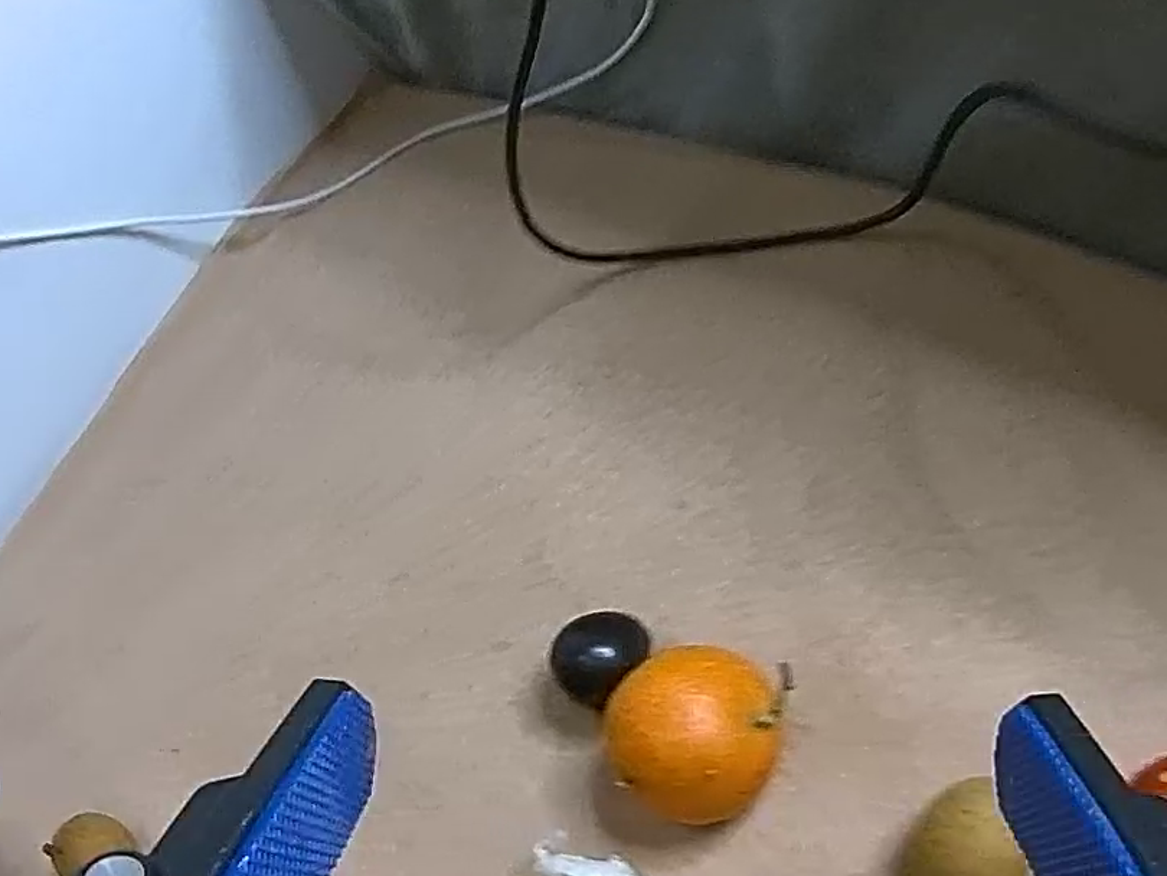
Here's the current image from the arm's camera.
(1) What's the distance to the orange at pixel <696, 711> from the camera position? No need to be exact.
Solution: 16 cm
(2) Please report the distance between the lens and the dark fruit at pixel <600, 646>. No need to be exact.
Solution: 19 cm
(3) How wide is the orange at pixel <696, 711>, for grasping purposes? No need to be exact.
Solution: 3 cm
